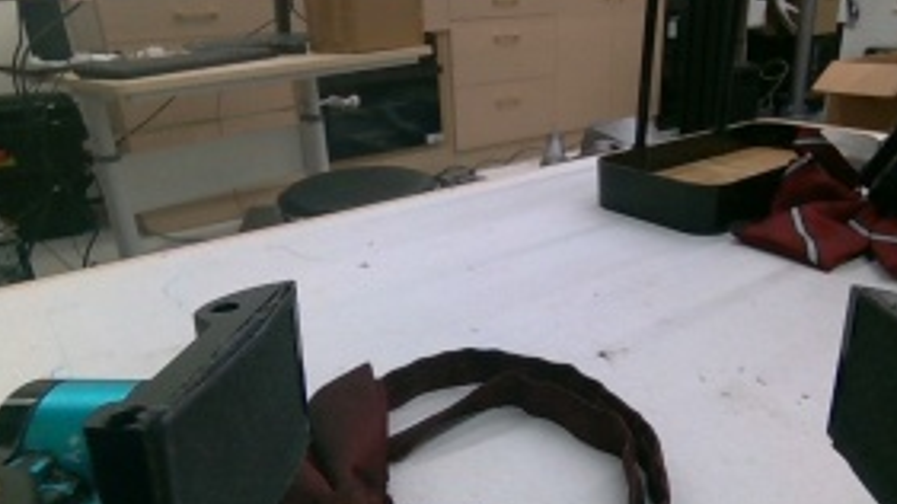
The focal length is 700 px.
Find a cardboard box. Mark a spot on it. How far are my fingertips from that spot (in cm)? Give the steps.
Where the fingertips would meet: at (560, 336), depth ≈ 11.4 cm
Cardboard box: at (362, 1), depth ≈ 157.4 cm
Forward = object depth − fingertip depth = 157.4 − 11.4 = 146.0 cm
Right of the fingertips ≈ -32.8 cm
Down from the fingertips ≈ -66.6 cm
Total distance = √(forward² + right² + down²) = √(146.0² + (-32.8)² + (-66.6)²) = 163.8 cm
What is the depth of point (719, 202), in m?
0.389
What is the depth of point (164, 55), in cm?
146.7
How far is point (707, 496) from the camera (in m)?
0.199
